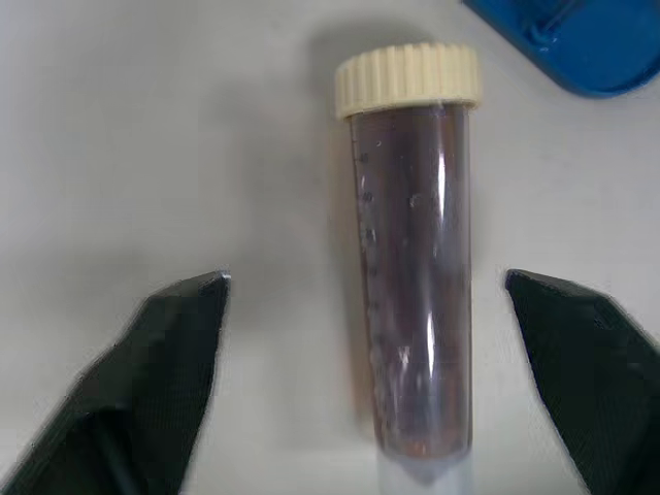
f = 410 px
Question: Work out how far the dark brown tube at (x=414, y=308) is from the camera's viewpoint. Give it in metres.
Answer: ~0.102 m

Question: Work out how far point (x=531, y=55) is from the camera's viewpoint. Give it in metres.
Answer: ~0.108 m

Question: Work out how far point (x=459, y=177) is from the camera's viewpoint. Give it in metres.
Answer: ~0.097 m

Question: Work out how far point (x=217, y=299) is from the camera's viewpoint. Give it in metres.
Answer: ~0.092 m

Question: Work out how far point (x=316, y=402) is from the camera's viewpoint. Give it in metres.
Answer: ~0.133 m

